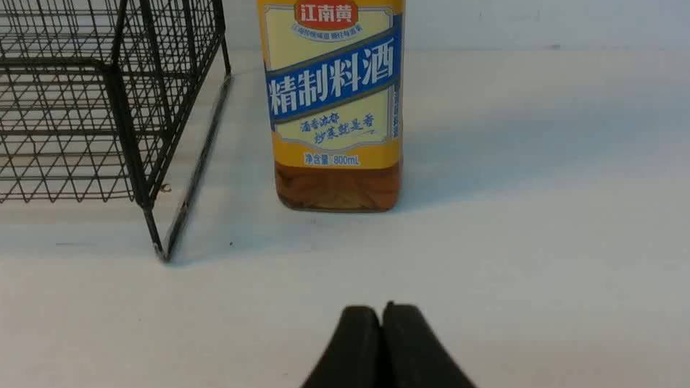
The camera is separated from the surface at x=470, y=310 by 32.9 cm.
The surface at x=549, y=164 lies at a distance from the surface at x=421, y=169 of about 8.5 cm.
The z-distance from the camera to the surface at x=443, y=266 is 35.5 cm.
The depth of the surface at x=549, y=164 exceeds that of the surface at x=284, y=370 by 12.7 cm.
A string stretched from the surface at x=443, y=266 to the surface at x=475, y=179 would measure 8.5 cm.
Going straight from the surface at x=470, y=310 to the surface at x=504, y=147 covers 15.5 cm.
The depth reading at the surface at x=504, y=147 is 44.7 cm.
